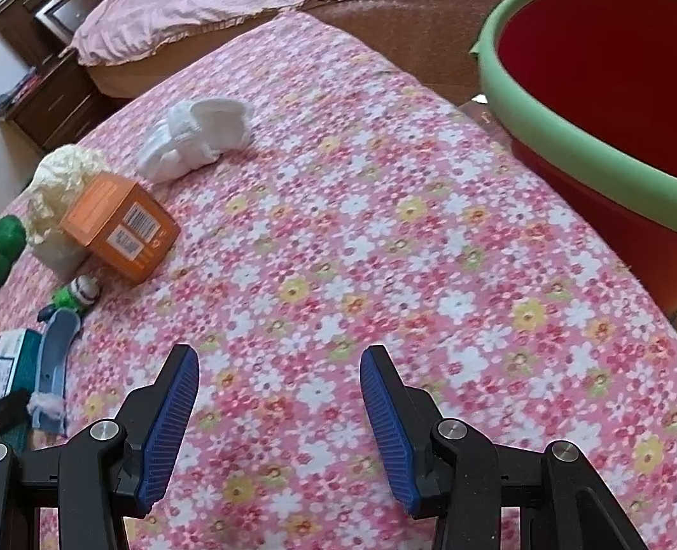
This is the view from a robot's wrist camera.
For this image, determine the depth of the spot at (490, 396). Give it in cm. 11.8 cm
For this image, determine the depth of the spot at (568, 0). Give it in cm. 21.4 cm
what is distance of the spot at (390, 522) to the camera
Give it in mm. 108 mm
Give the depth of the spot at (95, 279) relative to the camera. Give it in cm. 20.1 cm
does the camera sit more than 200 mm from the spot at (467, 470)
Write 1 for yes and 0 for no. 0
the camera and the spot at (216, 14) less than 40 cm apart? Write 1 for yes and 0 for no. 0
